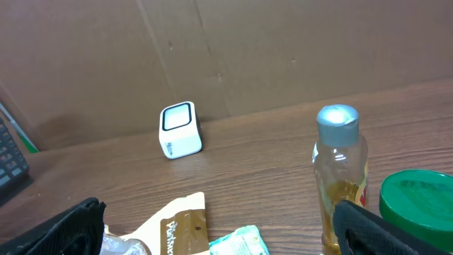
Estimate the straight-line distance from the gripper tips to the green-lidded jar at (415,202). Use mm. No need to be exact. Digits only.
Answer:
181
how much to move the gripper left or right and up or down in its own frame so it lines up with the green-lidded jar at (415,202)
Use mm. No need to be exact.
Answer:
right 154, down 61
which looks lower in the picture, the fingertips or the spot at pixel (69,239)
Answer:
the spot at pixel (69,239)
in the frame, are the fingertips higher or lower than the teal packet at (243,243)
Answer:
higher
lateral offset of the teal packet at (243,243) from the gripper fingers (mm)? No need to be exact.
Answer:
right 20
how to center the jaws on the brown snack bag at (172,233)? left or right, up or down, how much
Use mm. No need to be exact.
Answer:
left 67, down 171
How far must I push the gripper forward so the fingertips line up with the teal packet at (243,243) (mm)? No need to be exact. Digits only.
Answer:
109
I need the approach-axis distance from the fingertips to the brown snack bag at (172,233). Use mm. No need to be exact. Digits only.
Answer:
134
